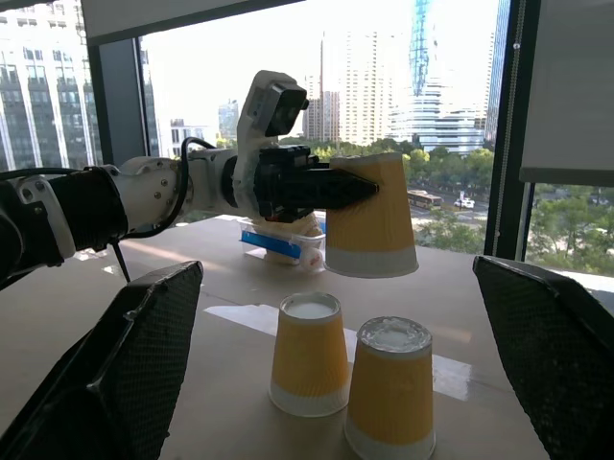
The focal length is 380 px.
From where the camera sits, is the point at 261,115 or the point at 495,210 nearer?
the point at 261,115

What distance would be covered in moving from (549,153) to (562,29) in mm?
214

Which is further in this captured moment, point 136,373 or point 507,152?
point 507,152

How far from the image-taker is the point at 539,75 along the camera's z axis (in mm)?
683

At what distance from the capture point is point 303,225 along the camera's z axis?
0.605 meters

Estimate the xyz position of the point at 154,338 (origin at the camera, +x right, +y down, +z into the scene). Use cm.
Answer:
(-2.8, 2.1, 7.2)

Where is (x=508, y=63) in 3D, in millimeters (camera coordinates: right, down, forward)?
(395, -315, 714)

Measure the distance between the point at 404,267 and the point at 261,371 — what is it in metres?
0.172

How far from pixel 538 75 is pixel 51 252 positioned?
796mm

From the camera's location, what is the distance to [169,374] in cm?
7.7

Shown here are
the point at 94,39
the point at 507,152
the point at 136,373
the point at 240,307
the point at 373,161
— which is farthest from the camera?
the point at 94,39

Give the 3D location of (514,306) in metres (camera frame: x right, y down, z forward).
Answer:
(0.047, 0.017, 0.082)

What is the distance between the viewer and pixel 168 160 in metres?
0.337

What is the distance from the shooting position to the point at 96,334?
65 mm

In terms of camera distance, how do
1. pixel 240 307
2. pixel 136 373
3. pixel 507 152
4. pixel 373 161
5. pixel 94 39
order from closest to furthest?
pixel 136 373, pixel 373 161, pixel 240 307, pixel 507 152, pixel 94 39

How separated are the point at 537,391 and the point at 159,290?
0.078 m

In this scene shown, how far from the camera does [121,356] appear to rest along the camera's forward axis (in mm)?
62

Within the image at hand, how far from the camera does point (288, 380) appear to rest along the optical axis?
1.025ft

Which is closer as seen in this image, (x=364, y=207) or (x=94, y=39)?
(x=364, y=207)

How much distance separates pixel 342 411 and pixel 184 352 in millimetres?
261

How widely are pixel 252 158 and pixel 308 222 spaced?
305 mm

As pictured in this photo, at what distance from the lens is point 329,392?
307 mm

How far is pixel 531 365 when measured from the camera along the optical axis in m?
0.076
